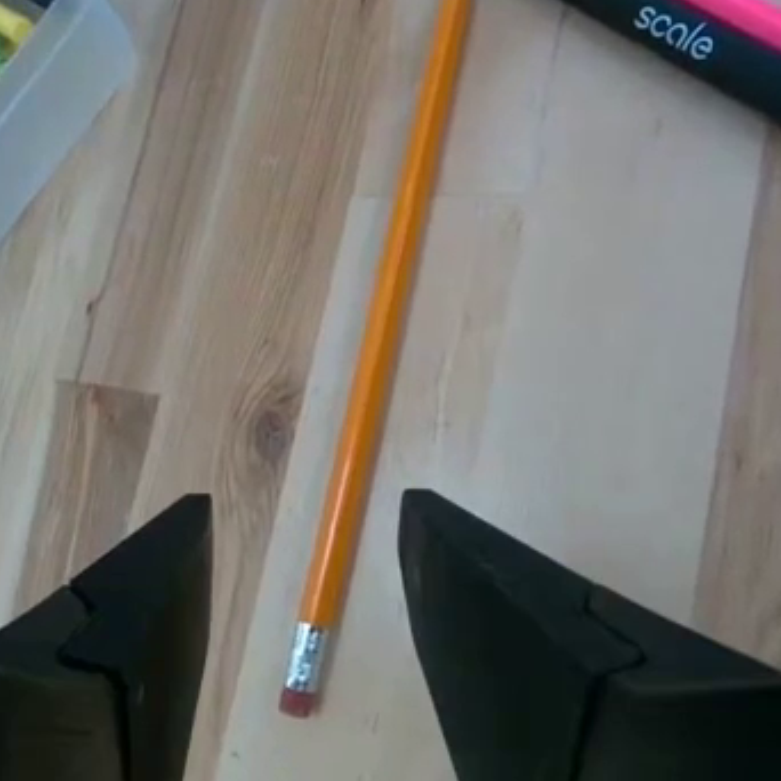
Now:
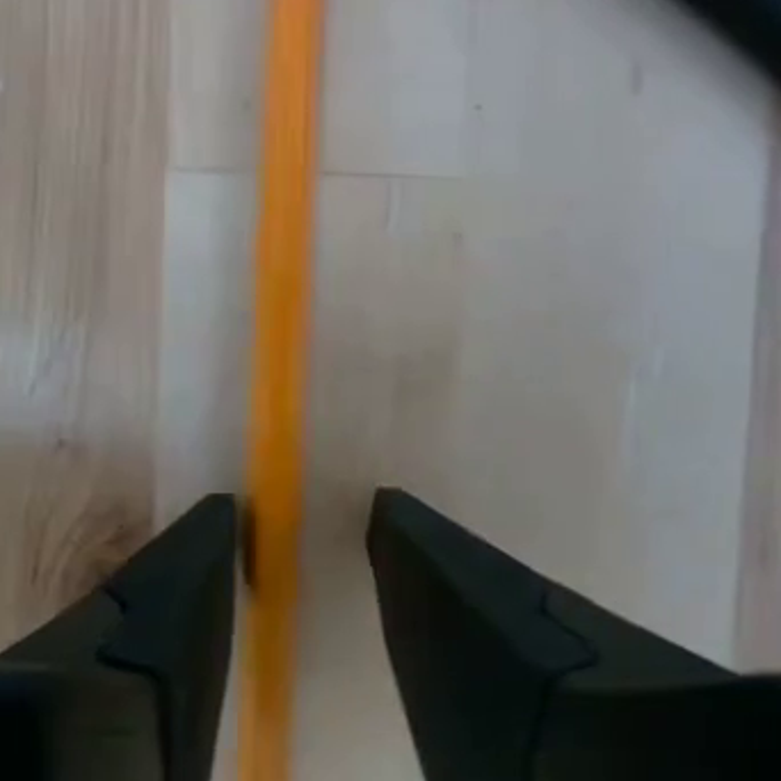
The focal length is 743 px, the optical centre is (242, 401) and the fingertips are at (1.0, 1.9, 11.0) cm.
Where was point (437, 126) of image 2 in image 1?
[514, 163]
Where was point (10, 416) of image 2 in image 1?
[244, 325]
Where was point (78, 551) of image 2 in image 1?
[261, 403]
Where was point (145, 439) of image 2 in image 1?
[310, 344]
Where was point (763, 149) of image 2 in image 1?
[757, 167]
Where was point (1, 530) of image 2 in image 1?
[224, 388]
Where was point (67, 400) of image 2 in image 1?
[275, 315]
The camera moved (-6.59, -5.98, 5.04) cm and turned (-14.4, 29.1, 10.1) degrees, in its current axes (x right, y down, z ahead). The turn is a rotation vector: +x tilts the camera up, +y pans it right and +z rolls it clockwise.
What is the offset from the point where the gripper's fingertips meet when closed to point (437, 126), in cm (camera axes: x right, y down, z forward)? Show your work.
Match in image 1: (514, 163)
Lens distortion: small
Without the rotation = (514, 163) rotated by (14.4, -29.1, -10.1) degrees = (66, -69)
Parallax in x = 66 - 437 = -371 px
Pixels from centre = 66 - 242 = -176 px
Depth = (focal length · move right - pixels from centre · move ahead) / parallax = (743 · (-6.59) - (-176) · 5.04) / (-371) = (-4896.37 - (-887.04)) / (-371) = -4009.33 / (-371) = 10.8 cm
Right of the camera = (x - centre x) · depth / focal length = (437 - 242) · 10.8 / 743 = 2.8 cm
Down from the camera = (y - centre y) · depth / focal length = (126 - 401) · 10.8 / 743 = -4.0 cm
From the fingertips = (right, down, depth) - fingertips = (2.8, -4.0, 10.8) - (1.0, 1.9, 11.0) = (1.8, -5.9, -0.2) cm
Between the fingers? no
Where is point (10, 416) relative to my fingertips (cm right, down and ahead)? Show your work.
Match in image 1: (244, 325)
Lens distortion: small
Without the rotation = (244, 325) rotated by (14.4, -29.1, -10.1) degrees = (-221, 136)
Parallax in y = 136 - 416 = -280 px
Pixels from centre = 136 - 401 = -265 px
Depth = (focal length · move down - pixels from centre · move ahead) / parallax = (743 · (-5.98) - (-265) · 5.04) / (-280) = (-4443.14 - (-1335.6)) / (-280) = -3107.54 / (-280) = 11.1 cm
Right of the camera = (x - centre x) · depth / focal length = (10 - 242) · 11.1 / 743 = -3.5 cm
Down from the camera = (y - centre y) · depth / focal length = (416 - 401) · 11.1 / 743 = 0.2 cm
From the fingertips = (right, down, depth) - fingertips = (-3.5, 0.2, 11.1) - (1.0, 1.9, 11.0) = (-4.5, -1.7, 0.1) cm
Between the fingers? maybe
